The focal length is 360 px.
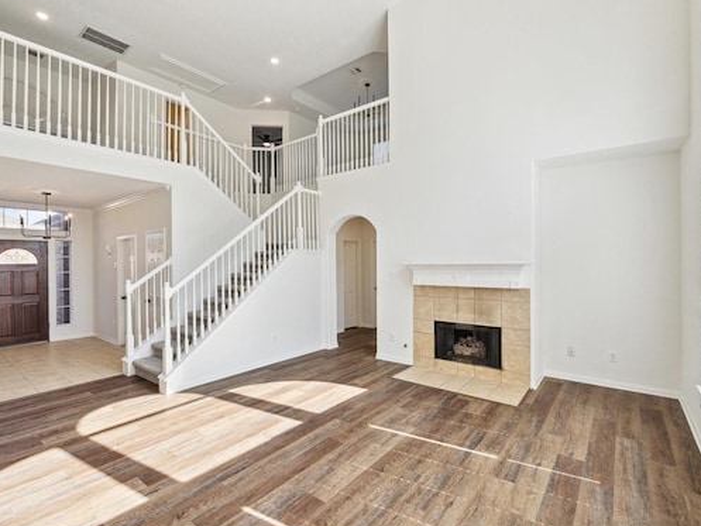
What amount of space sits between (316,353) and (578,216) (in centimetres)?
427

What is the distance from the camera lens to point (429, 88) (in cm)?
515

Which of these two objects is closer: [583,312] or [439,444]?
[439,444]

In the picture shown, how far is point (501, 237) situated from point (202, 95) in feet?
23.8

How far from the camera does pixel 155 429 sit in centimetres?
331

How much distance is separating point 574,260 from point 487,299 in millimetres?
1159

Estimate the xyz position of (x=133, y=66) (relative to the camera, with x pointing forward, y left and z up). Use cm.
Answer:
(680, 416, 377)

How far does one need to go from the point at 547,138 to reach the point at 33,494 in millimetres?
5653

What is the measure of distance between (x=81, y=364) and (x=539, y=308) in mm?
6623

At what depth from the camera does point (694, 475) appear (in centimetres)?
256

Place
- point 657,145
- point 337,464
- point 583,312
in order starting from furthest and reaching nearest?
point 583,312 > point 657,145 > point 337,464

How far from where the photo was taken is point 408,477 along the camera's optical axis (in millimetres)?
2580

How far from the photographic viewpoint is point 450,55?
496 centimetres

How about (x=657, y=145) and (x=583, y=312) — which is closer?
(x=657, y=145)

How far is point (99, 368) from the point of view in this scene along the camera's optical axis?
5.25 meters

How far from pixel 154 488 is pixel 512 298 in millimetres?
4019

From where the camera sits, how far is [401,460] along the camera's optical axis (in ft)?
9.18

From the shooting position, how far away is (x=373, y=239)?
862 centimetres

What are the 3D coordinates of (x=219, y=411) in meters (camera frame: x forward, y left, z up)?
(3.68, 1.33, -1.50)

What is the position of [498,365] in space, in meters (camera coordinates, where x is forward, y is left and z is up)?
(4.53, -1.86, -1.29)

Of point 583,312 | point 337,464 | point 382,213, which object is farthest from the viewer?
point 382,213

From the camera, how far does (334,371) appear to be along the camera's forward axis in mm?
5001
